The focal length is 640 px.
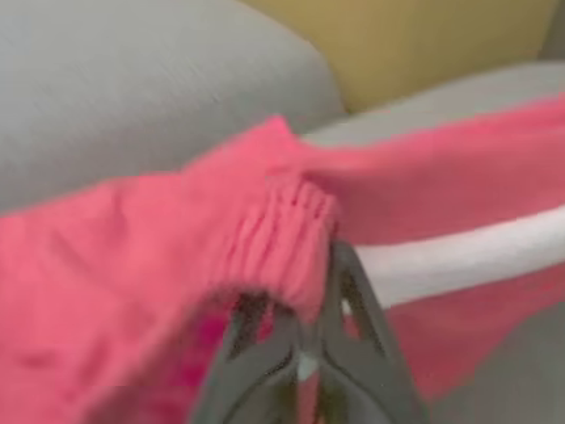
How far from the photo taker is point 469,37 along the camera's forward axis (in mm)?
639

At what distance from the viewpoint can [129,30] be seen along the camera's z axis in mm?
534

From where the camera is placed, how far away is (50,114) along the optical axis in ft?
1.438

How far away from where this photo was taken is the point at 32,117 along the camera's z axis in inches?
16.99

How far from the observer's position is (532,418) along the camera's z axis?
215mm

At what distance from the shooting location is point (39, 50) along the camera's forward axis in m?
0.482

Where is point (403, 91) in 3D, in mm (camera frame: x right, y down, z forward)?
(123, -122, 642)

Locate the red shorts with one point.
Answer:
(518, 160)

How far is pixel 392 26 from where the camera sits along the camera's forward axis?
613mm

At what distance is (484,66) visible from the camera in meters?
0.684
